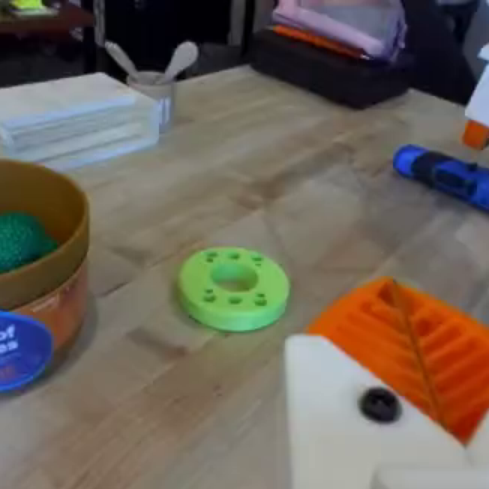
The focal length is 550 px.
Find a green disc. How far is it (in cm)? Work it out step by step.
Location: (233, 282)
Edges: (179, 289), (288, 289)
Span in the image = 288 - 179 = 109 px
Physical span ≈ 8.5 cm
Distance from the camera = focal length · physical span / span in the image = 550 · 8.5 / 109 = 42.9 cm
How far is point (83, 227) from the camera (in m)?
0.320
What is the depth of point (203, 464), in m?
0.322
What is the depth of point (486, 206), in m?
0.611
